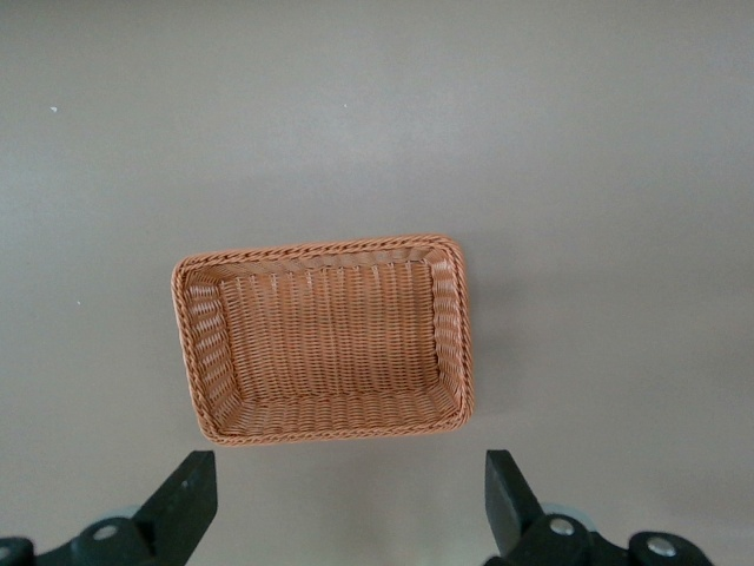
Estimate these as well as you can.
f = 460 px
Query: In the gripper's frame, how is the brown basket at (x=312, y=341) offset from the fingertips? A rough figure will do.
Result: In the end effector's own frame, reaching the brown basket at (x=312, y=341) takes a move of 3 inches left, 2 inches down and 17 inches forward.
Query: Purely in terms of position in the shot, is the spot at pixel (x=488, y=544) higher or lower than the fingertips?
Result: The spot at pixel (x=488, y=544) is lower in the shot.
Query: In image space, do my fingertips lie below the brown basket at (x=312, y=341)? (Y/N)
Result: Y.
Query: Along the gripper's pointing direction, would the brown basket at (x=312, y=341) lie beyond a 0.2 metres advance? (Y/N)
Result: Y
